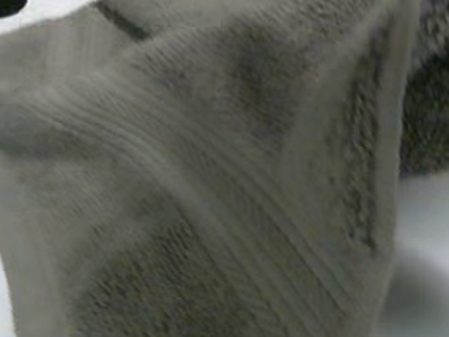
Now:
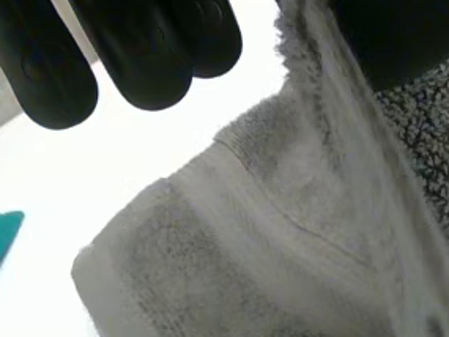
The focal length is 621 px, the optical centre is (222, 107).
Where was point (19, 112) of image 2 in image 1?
out of view
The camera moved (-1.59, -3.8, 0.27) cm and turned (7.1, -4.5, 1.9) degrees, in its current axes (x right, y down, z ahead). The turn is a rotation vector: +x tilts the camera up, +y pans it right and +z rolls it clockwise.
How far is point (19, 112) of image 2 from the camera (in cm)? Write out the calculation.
Match in image 1: out of view, so can't triangulate
Estimated depth ~ 72.3 cm
